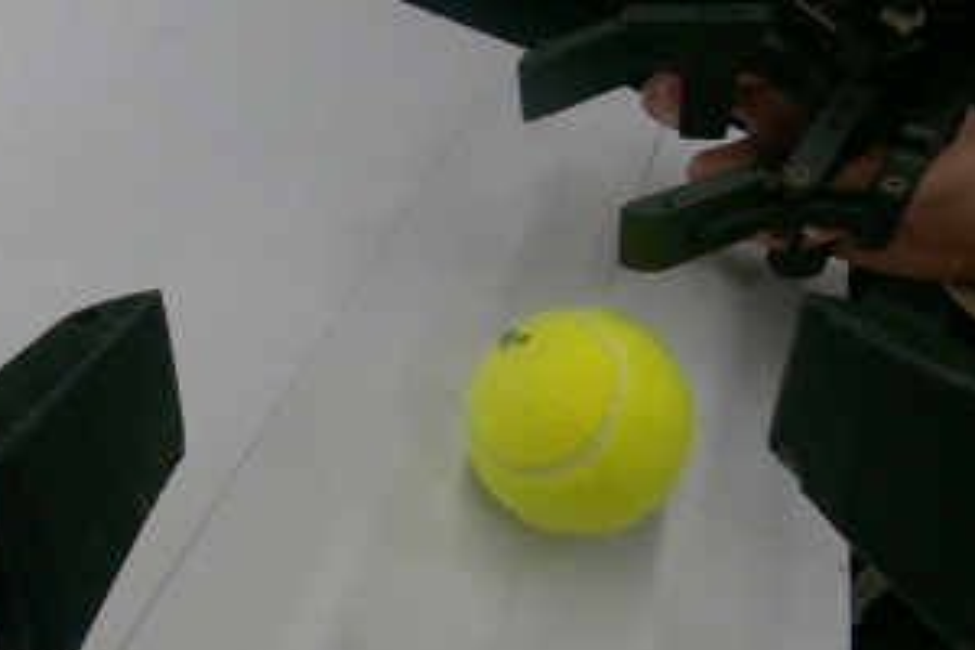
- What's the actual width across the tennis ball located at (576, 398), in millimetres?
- ~61 mm
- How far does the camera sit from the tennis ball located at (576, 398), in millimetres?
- ~185 mm
